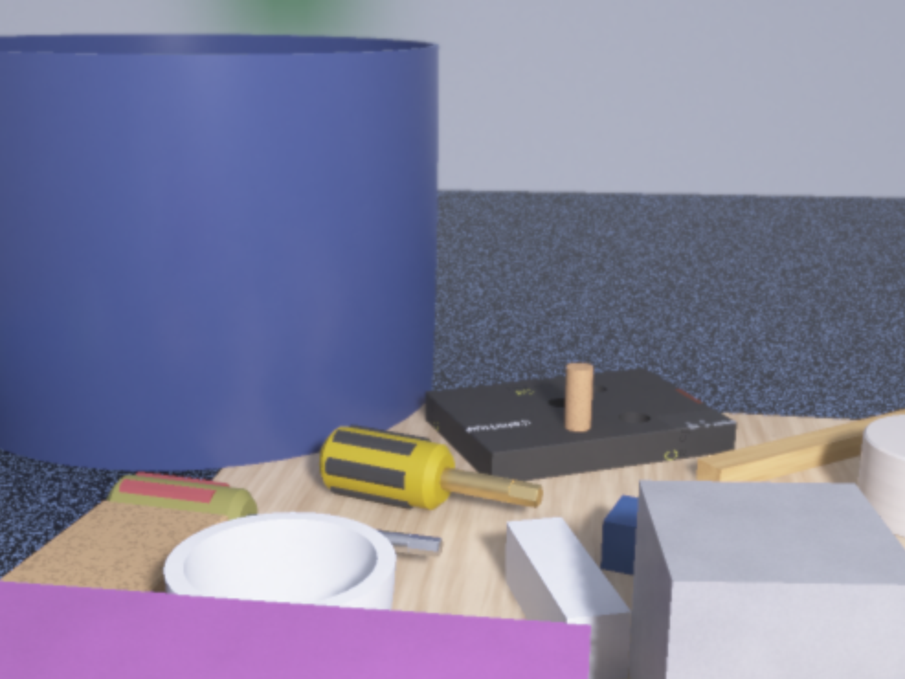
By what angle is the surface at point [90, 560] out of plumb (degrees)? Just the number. 90
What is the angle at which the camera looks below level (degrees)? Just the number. 16
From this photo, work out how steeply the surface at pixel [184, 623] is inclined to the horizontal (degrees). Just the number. 0
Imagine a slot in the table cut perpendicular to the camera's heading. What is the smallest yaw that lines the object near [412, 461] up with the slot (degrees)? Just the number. 25
